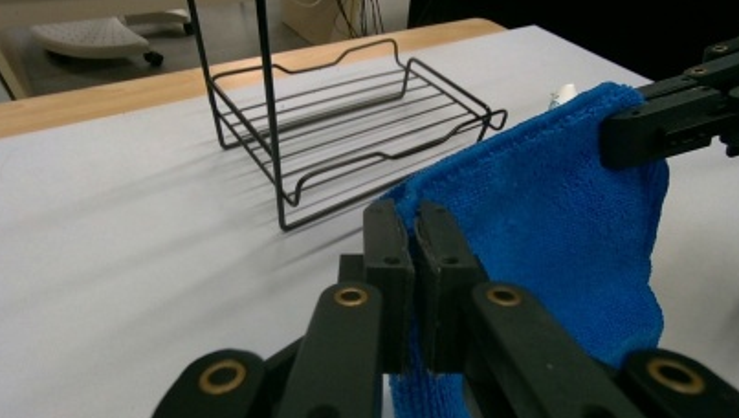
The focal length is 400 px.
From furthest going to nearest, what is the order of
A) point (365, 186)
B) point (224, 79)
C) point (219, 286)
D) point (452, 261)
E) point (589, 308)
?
point (224, 79) > point (365, 186) > point (219, 286) > point (589, 308) > point (452, 261)

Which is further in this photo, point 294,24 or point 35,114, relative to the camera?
point 294,24

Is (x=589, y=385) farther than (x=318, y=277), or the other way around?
(x=318, y=277)

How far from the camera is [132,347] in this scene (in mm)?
201

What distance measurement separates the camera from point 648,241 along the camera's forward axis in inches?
6.78

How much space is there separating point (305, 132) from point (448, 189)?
0.26 m

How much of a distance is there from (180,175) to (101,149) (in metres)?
0.07

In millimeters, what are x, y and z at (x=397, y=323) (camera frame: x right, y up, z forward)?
(5, -23, 79)

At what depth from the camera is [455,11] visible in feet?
4.48

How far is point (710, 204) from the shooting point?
354 mm

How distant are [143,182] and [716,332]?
398 mm

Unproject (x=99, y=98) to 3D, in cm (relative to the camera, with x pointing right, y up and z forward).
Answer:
(-26.6, 11.0, 38.4)

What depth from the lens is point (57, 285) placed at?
0.721ft

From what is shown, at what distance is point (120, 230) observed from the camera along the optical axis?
9.97 inches

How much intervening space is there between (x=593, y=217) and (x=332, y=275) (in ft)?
0.48

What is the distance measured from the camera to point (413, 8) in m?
1.44

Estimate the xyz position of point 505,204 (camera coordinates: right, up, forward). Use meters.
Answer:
(0.046, 0.002, 0.136)

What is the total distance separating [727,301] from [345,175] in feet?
0.93

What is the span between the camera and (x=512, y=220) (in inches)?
5.70

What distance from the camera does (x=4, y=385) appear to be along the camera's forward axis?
0.592ft

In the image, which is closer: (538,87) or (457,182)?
(457,182)

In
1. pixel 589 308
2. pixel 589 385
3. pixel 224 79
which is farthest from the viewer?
pixel 224 79

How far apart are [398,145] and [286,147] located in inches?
3.92
